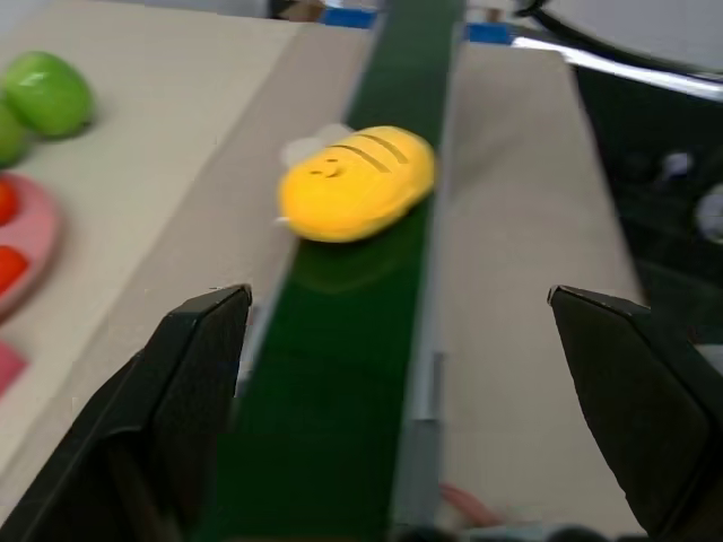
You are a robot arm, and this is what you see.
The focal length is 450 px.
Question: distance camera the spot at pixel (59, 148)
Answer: 16.9 in

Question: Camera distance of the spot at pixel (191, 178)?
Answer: 16.0 in

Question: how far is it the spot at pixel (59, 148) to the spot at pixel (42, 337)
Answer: 8.9 in

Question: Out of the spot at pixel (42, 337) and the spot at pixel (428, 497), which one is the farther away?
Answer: the spot at pixel (42, 337)

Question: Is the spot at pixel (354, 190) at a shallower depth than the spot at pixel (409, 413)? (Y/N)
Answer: N

